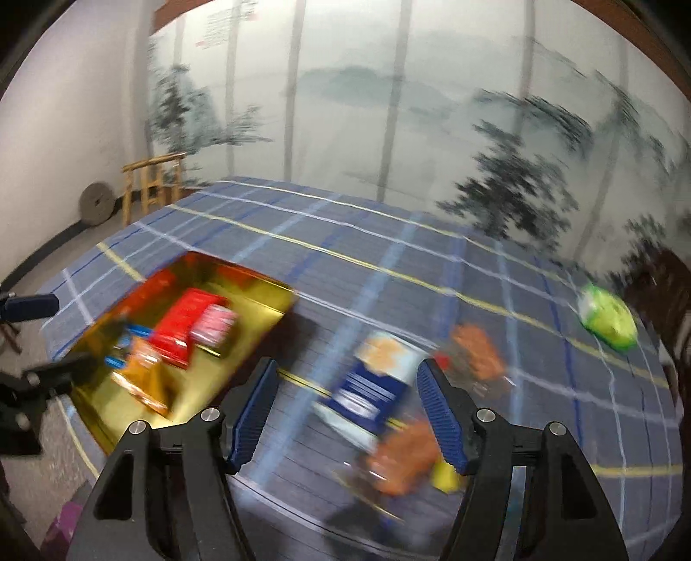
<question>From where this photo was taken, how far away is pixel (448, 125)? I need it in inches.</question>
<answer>32.7</answer>
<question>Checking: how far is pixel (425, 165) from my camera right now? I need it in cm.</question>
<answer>97.2</answer>
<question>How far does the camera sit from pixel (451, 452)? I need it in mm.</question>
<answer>66</answer>
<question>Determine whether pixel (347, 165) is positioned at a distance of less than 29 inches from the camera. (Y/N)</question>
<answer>N</answer>
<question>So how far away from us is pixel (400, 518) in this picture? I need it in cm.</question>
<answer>14.4</answer>
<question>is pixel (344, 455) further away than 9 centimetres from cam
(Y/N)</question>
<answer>Y</answer>
